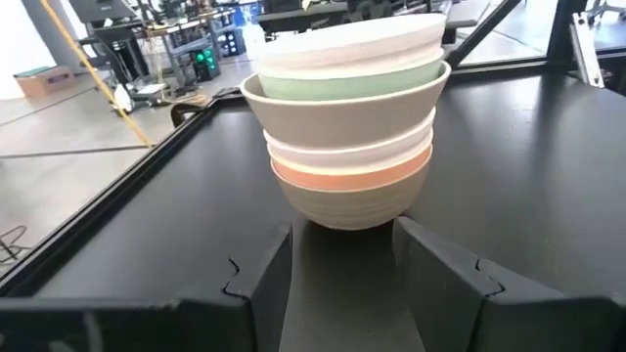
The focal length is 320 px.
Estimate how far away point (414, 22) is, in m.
0.270
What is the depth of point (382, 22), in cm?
30.1
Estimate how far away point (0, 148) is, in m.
4.055
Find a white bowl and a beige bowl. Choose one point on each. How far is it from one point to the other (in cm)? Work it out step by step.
White bowl: pixel (379, 153), depth ≈ 22.9 cm
Beige bowl: pixel (350, 122), depth ≈ 21.1 cm
Difference across the image ≈ 2.9 cm
Depth difference = 22.9 - 21.1 = 1.8 cm
Distance = sqrt(difference across the image^2 + depth difference^2) = sqrt(2.9^2 + 1.8^2) = 3.4 cm
